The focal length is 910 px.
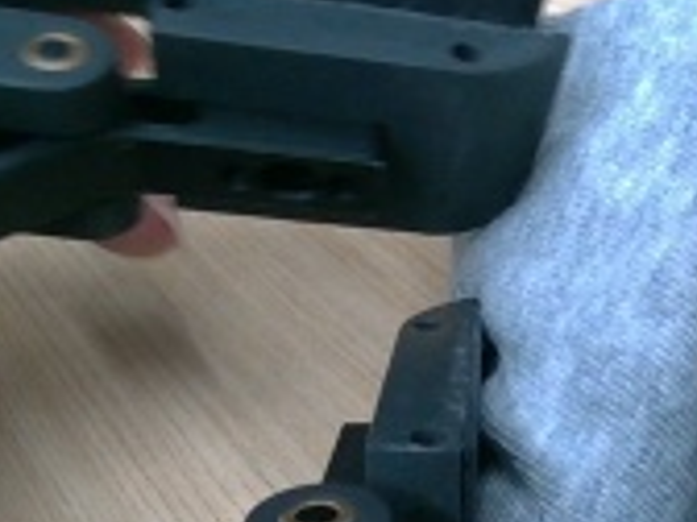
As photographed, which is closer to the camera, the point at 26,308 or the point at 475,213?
the point at 475,213

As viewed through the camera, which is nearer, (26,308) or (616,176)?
(616,176)

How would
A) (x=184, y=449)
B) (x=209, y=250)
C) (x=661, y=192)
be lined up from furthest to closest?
(x=209, y=250), (x=184, y=449), (x=661, y=192)

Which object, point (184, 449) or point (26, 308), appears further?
point (26, 308)

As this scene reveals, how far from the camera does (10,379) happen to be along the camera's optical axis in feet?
0.61

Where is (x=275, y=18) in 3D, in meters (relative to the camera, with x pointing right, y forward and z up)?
(-0.006, 0.087, 0.022)

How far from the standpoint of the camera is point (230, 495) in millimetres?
144

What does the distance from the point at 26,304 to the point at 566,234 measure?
0.469 feet

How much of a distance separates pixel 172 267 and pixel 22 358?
3.5 cm

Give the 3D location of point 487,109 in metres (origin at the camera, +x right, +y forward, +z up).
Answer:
(0.012, 0.080, 0.013)

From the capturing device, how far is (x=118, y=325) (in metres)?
0.18

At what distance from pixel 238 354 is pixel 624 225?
9.5 centimetres

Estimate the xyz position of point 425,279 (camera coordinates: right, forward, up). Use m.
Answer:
(0.013, 0.150, -0.003)

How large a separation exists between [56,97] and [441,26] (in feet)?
0.11

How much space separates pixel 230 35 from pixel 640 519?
0.181 ft

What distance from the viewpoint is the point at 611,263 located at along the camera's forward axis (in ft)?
0.25

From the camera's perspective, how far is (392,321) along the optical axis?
0.15 metres

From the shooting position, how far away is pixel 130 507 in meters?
0.15

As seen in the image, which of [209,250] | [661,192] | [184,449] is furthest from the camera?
[209,250]

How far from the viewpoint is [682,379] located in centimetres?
7.2

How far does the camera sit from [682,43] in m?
0.08

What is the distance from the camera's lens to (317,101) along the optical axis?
0.290 feet

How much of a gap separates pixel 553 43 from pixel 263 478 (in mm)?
88
